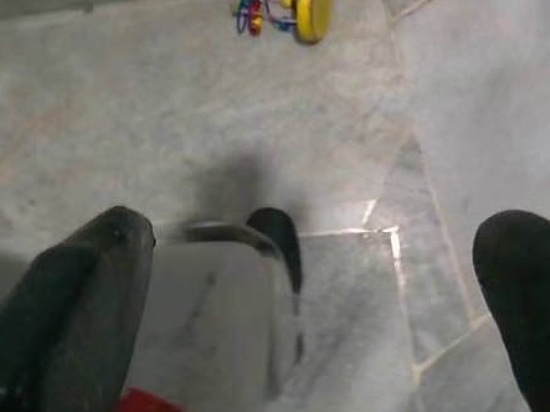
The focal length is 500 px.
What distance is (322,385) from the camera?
0.608 meters

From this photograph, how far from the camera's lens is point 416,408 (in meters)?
0.594

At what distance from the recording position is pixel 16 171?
2.156 ft

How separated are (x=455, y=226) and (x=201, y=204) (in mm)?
307

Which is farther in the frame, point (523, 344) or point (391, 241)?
point (391, 241)

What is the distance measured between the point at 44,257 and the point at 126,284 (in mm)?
16

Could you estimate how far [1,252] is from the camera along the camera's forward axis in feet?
2.149

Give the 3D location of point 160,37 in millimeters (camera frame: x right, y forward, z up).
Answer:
(-145, 637, 214)

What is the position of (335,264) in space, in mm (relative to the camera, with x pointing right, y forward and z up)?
(74, 612, -71)

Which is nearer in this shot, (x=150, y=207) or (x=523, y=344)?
(x=523, y=344)

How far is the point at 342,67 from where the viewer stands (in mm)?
615

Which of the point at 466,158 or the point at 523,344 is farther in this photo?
the point at 466,158

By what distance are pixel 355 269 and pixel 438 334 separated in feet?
0.400

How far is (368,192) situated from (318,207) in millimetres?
62

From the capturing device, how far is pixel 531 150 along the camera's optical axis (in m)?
0.595

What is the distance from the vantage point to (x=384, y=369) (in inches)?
23.64

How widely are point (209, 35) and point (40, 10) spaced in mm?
224

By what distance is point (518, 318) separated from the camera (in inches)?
3.36

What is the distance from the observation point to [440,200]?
1.970 feet

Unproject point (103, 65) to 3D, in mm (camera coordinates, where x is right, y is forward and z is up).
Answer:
(-221, 646, 181)

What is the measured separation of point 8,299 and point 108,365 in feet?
0.068
